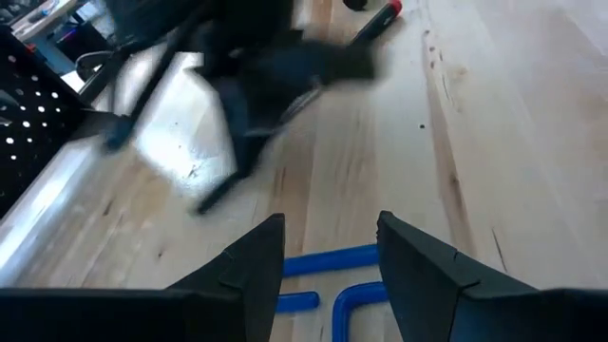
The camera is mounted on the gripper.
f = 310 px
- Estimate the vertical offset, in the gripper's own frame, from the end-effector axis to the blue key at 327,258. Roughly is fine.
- down: 4 centimeters
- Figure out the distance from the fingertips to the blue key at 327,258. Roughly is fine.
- 6 centimeters
